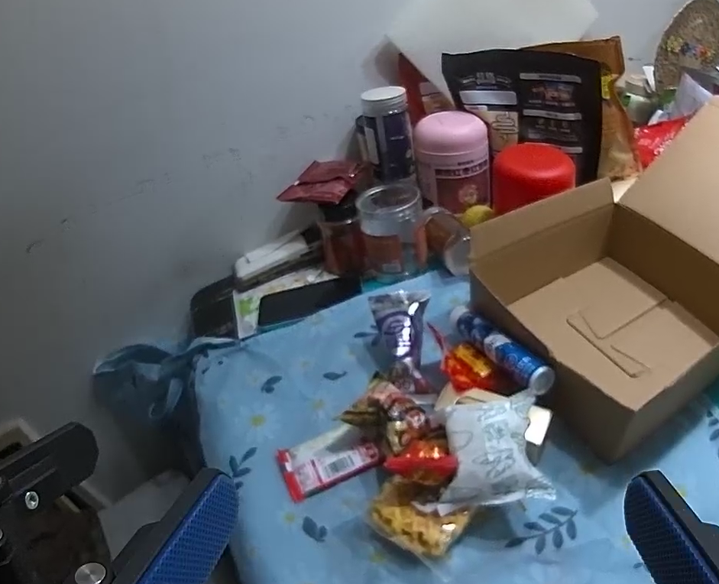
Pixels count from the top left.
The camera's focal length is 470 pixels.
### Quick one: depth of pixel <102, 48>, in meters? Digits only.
0.497

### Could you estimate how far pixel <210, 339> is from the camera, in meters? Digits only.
0.603

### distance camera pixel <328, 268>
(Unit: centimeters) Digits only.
67.4

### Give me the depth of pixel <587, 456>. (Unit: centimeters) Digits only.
37.2

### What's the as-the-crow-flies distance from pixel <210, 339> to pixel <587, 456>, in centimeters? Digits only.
47.4

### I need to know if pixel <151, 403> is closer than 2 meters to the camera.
Yes.

